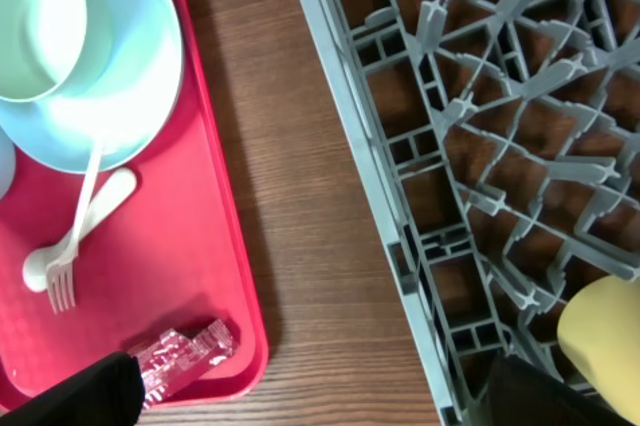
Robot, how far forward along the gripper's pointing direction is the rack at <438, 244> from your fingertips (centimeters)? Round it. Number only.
20
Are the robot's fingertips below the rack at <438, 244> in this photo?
yes
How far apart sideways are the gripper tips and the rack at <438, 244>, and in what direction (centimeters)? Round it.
right: 9
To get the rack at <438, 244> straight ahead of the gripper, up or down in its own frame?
down
